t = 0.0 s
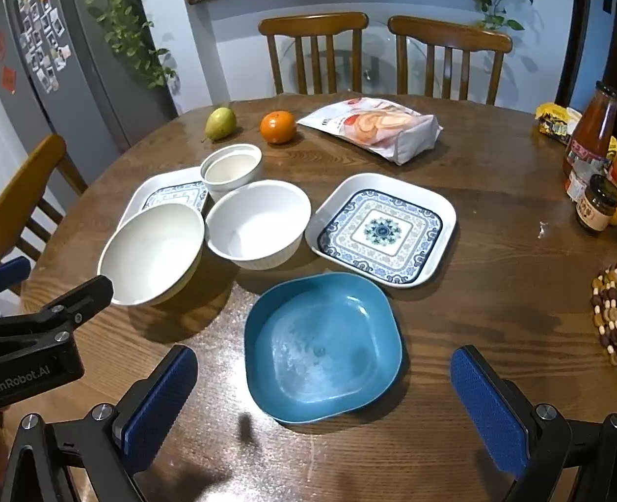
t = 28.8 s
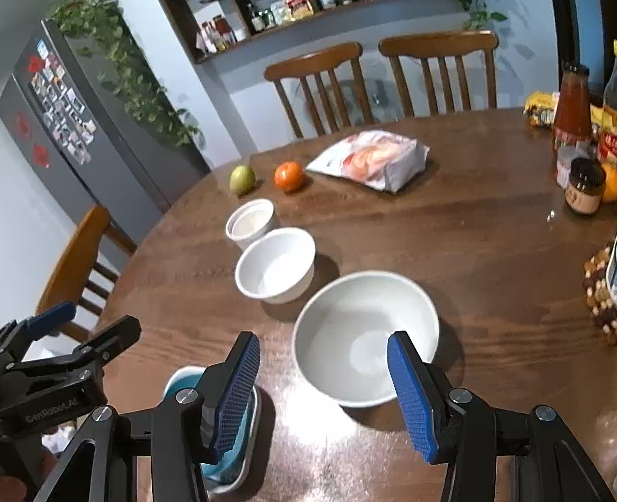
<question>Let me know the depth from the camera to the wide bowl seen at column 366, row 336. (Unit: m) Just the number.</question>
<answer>0.322</answer>
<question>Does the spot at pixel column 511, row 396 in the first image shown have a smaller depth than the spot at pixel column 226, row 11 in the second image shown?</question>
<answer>yep</answer>
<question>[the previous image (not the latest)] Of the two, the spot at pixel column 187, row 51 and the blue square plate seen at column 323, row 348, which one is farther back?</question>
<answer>spot at pixel column 187, row 51</answer>
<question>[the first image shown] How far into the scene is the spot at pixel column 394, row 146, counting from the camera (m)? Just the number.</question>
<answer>0.383</answer>
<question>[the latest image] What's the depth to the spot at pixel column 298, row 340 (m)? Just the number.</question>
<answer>0.298</answer>
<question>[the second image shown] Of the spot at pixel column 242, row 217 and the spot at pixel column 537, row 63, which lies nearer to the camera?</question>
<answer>spot at pixel column 242, row 217</answer>
